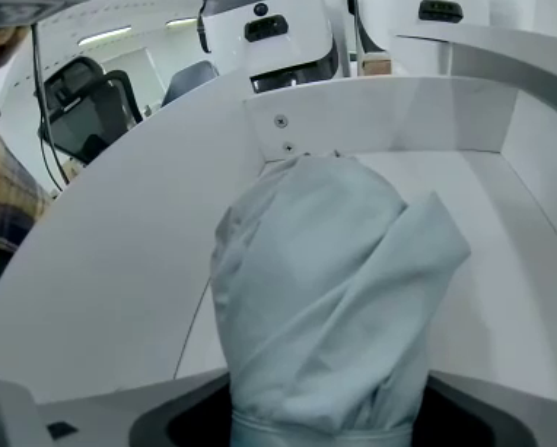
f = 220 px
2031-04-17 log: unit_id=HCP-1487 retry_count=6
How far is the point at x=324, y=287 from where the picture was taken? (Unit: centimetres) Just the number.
6.7
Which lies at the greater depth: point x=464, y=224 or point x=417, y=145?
point x=417, y=145
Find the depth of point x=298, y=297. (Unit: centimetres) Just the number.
6.9
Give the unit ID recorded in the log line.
HCP-1487
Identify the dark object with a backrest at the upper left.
It looks like an office chair.
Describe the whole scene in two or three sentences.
A bundle of pale grey-blue fabric fills the middle of the view, in front of white panels that look like the inside of a tray or box. White machine-like units with dark panels stand at the top, and a dark chair is visible in the room at the upper left. Part of a person in checked clothing shows at the left edge.
